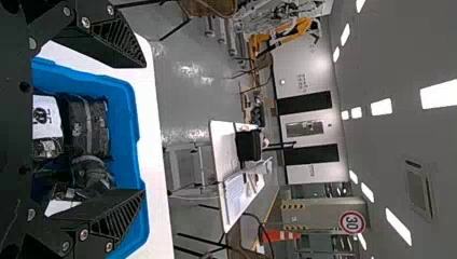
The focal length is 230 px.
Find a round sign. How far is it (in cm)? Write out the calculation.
Position in the image: (352, 222)
Edges: (340, 222), (364, 222)
Size in pixels = 364 - 340 = 24 px
Actual size ≈ 43.2 cm
Depth = focal length · actual size / size in pixels = 230 · 43.2 / 24 = 414.0 cm
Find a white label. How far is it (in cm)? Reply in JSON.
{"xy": [47, 116], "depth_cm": 34.5}
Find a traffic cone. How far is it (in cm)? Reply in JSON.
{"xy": [279, 235], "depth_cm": 460.5}
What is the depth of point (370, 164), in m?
6.189
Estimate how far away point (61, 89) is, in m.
0.389
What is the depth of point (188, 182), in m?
2.281
